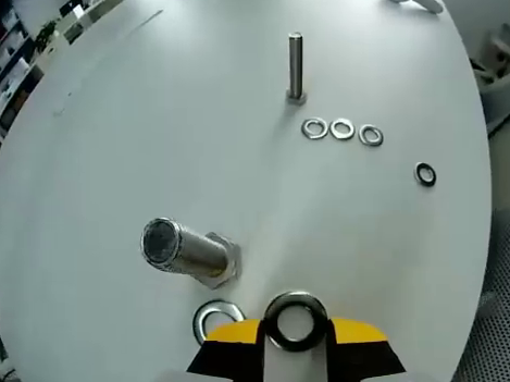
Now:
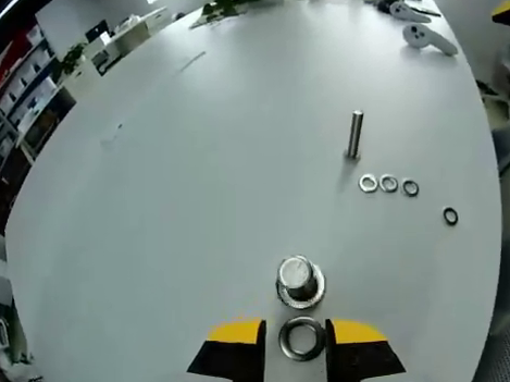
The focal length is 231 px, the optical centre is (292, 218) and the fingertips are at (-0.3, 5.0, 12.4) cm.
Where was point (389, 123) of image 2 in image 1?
[357, 71]
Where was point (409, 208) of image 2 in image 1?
[371, 161]
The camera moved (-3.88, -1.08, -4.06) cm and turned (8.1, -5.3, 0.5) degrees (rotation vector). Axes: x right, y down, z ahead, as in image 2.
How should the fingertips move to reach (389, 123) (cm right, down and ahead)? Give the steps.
In image 1: (357, 71)
Lens distortion: too large to triangulate
Depth ~ 24.2 cm
Right of the camera ~ 11.7 cm
Down from the camera ~ -11.4 cm
Offset = (right, down, depth) - fingertips = (11.7, -11.4, 24.2) - (-0.3, 5.0, 12.4) = (12.0, -16.4, 11.8) cm
If I closed now, would that point be between the fingertips? no
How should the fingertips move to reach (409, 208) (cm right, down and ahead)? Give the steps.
In image 1: (371, 161)
Lens distortion: too large to triangulate
Depth ~ 19.5 cm
Right of the camera ~ 10.9 cm
Down from the camera ~ -0.9 cm
Offset = (right, down, depth) - fingertips = (10.9, -0.9, 19.5) - (-0.3, 5.0, 12.4) = (11.2, -5.9, 7.1) cm
If I closed now, would that point be between the fingertips? no
